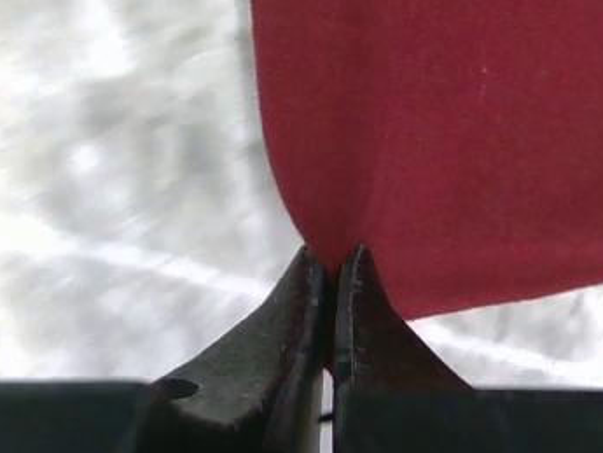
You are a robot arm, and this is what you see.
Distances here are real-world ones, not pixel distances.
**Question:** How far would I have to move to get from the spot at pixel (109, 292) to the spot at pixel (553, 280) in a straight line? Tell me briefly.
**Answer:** 11.7 centimetres

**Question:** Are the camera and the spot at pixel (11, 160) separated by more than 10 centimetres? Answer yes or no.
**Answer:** Yes

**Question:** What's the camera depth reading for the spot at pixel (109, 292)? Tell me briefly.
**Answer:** Depth: 18.7 centimetres.

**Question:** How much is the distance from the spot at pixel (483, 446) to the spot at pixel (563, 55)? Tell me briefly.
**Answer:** They're about 13.9 centimetres apart.

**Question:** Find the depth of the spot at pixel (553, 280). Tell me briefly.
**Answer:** The spot at pixel (553, 280) sits about 17.6 centimetres away.

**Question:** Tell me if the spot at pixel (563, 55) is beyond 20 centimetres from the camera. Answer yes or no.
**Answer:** No

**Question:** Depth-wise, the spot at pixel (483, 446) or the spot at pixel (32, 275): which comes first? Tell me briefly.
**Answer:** The spot at pixel (483, 446) sits closer.

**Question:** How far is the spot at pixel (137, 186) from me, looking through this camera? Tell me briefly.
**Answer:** It's roughly 17.4 centimetres from the lens.

